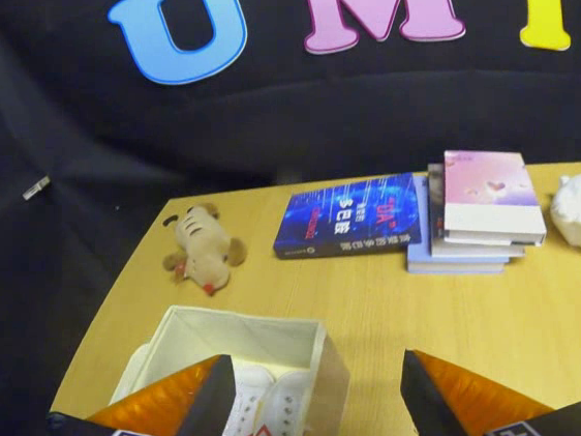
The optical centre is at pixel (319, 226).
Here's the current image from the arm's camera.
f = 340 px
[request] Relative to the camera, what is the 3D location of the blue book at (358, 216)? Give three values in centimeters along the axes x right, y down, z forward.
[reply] [7.0, -2.0, 59.4]
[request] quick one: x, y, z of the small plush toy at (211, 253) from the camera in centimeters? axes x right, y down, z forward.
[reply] [-20.3, 5.7, 61.9]
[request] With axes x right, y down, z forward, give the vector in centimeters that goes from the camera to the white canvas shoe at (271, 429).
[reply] [-6.1, 29.9, 36.2]
